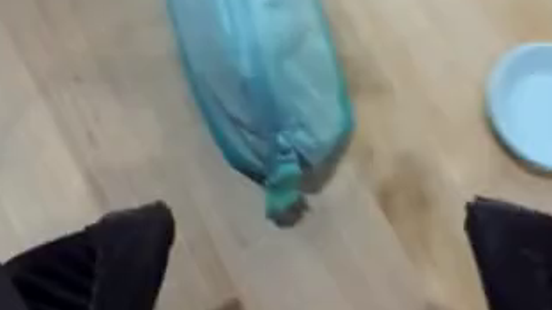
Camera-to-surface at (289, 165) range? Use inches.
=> 12.2
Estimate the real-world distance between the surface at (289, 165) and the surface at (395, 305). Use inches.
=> 4.0
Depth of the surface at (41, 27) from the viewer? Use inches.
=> 15.2
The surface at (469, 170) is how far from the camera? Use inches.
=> 14.6
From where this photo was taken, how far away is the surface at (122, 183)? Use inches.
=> 14.2
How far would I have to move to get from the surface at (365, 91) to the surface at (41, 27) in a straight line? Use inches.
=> 7.6
